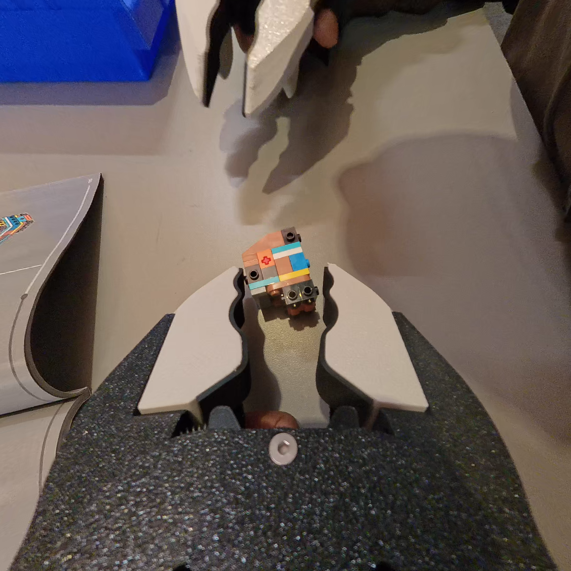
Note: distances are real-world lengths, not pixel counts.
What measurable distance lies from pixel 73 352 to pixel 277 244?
0.14 m

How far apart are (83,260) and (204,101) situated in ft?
0.44

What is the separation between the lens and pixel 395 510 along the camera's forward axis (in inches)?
1.64

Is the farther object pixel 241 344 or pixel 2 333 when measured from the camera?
pixel 2 333

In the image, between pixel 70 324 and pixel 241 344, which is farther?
pixel 70 324

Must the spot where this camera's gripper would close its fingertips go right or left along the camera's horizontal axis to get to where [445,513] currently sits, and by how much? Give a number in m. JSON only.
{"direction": "right", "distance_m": 0.028}

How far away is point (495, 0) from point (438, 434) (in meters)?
0.41

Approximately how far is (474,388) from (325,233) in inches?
4.96

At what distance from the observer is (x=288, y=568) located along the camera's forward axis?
1.43 inches

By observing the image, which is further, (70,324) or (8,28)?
(8,28)

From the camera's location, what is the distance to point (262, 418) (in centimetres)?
13.1

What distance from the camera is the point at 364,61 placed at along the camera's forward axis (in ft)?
0.73

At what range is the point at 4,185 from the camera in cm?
19.4

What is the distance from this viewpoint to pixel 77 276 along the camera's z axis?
0.545 feet

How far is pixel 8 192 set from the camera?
19.1 cm

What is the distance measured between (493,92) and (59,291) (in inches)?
14.68

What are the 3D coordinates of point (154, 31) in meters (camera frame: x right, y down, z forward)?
(-0.112, -0.217, 0.205)

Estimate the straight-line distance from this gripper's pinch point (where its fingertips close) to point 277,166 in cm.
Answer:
9.5

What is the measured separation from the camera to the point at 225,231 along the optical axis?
17.2 centimetres

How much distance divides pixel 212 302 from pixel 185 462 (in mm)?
58

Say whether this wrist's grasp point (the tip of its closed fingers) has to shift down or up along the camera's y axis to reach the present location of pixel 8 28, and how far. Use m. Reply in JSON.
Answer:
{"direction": "up", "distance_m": 0.194}

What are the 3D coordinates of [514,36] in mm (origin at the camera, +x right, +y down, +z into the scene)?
(201, -219, 211)

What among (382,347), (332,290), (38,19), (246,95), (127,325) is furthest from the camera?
(38,19)

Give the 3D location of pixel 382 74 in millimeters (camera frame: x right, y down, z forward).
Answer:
(88, -191, 216)

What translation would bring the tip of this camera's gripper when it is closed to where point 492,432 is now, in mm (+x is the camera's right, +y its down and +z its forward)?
(49, 44, -88)

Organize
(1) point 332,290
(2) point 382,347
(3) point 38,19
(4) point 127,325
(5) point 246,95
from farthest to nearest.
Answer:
(3) point 38,19 → (4) point 127,325 → (5) point 246,95 → (1) point 332,290 → (2) point 382,347

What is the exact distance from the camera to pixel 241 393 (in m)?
0.07
